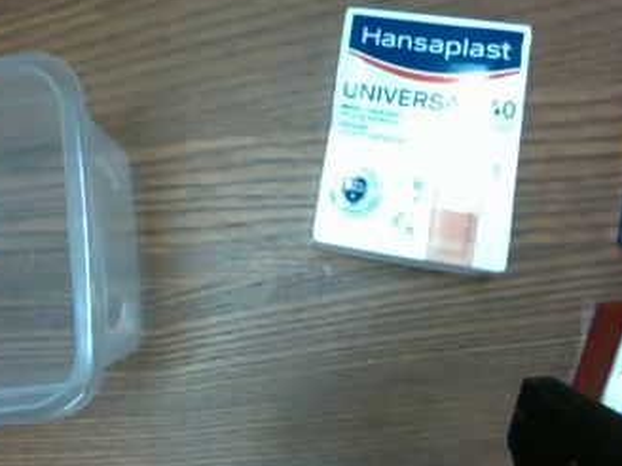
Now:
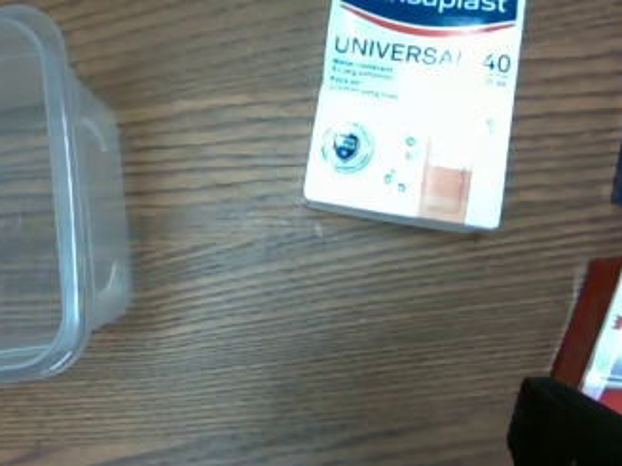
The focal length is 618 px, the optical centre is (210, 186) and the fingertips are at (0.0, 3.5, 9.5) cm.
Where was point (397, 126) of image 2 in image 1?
[405, 170]
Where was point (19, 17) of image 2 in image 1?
[38, 63]
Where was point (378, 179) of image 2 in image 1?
[386, 221]
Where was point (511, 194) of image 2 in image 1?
[517, 236]
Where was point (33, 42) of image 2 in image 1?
[50, 87]
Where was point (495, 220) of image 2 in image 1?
[502, 263]
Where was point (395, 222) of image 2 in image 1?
[403, 264]
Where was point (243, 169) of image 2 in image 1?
[254, 209]
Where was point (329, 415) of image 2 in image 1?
[337, 457]
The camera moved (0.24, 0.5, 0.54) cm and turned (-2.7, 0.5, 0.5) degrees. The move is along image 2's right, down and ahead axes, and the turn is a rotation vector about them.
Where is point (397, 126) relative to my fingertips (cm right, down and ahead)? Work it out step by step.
Match in image 1: (405, 170)
Lens distortion: small, but the shift is too small to rely on once the turn is undone
Depth ≈ 25.6 cm
Right of the camera = (x - centre x) * depth / focal length = (397 - 210) * 25.6 / 618 = 7.7 cm
Down from the camera = (y - centre y) * depth / focal length = (126 - 186) * 25.6 / 618 = -2.5 cm
From the fingertips = (right, down, depth) - fingertips = (7.7, -2.5, 25.6) - (0.0, 3.5, 9.5) = (7.7, -6.0, 16.1) cm
Is that point where the fingertips would close? no
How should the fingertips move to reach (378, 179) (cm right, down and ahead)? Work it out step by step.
Match in image 1: (386, 221)
Lens distortion: small, but the shift is too small to rely on once the turn is undone
Depth ≈ 25.4 cm
Right of the camera = (x - centre x) * depth / focal length = (378 - 210) * 25.4 / 618 = 6.9 cm
Down from the camera = (y - centre y) * depth / focal length = (179 - 186) * 25.4 / 618 = -0.3 cm
From the fingertips = (right, down, depth) - fingertips = (6.9, -0.3, 25.4) - (0.0, 3.5, 9.5) = (6.9, -3.8, 15.9) cm
Is that point where the fingertips would close? no
